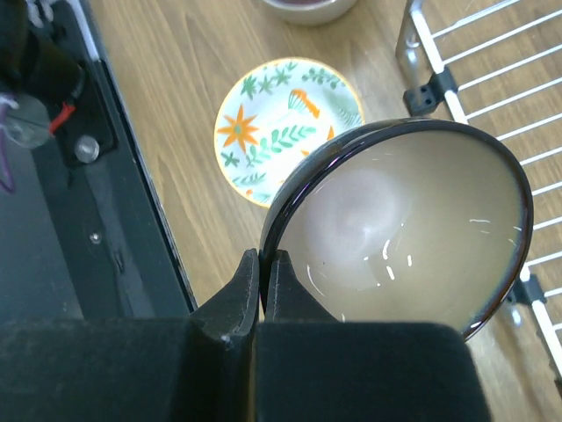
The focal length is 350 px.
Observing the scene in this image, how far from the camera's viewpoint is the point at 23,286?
0.403m

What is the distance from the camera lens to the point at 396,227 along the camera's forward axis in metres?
0.178

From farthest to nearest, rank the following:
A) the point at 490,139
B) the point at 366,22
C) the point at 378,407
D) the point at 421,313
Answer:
1. the point at 366,22
2. the point at 421,313
3. the point at 490,139
4. the point at 378,407

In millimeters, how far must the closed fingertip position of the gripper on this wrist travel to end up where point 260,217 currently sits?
196

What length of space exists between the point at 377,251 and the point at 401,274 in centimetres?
1.8

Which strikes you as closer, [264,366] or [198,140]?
[264,366]

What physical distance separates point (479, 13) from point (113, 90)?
0.380m

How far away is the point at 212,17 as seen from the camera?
0.364 metres

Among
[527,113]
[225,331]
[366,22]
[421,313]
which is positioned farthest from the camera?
[366,22]

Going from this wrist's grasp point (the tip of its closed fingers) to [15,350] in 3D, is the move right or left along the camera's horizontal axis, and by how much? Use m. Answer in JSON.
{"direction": "left", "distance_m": 0.020}

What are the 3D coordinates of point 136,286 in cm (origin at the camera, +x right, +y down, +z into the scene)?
(-15.8, 7.9, 36.9)

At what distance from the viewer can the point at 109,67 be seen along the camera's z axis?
0.390m

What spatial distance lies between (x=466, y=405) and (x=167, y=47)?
1.387 ft

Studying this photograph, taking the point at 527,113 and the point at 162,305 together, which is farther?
the point at 162,305

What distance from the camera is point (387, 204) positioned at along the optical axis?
174 millimetres

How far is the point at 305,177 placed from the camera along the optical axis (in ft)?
0.414

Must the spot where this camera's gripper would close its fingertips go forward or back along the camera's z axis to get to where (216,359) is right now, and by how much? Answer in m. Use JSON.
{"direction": "back", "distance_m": 0.103}

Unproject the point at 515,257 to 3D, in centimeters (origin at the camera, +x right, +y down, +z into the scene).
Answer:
(11.1, 2.1, 16.3)

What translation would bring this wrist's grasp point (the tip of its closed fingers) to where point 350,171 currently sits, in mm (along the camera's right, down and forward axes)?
(38, -39, 16)

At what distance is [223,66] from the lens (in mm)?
359

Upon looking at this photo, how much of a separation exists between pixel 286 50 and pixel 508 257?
0.913ft

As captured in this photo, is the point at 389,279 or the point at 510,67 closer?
the point at 389,279

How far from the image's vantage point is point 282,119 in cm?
31.8

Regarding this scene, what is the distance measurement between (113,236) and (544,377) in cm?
43.0

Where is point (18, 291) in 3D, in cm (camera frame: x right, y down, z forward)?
(-31.4, 9.3, 40.4)

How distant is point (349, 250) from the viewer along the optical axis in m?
0.180

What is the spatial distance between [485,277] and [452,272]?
0.015 metres
